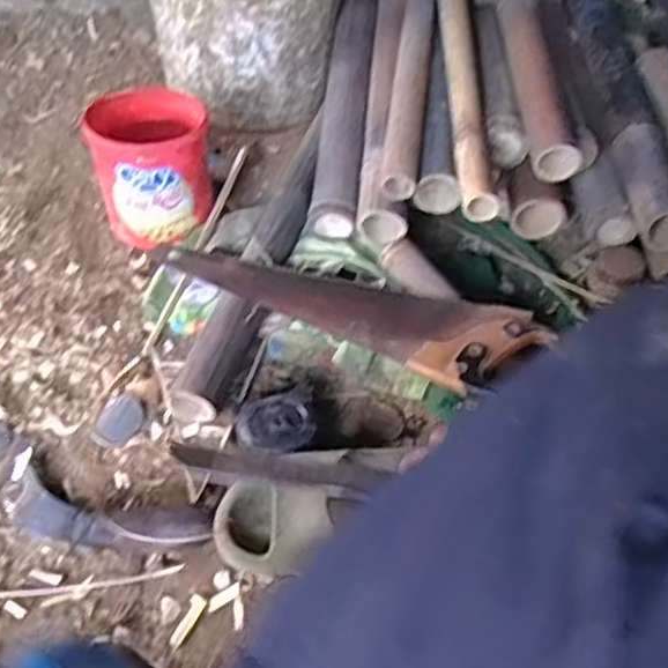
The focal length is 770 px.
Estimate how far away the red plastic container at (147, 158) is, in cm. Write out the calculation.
Opposite edges: (146, 86), (146, 251)
Actual size ≈ 20.9 cm
Size in the image = 251 - 86 = 165 px
Distance = focal length × actual size / size in the image = 770 × 20.9 / 165 = 97.5 cm
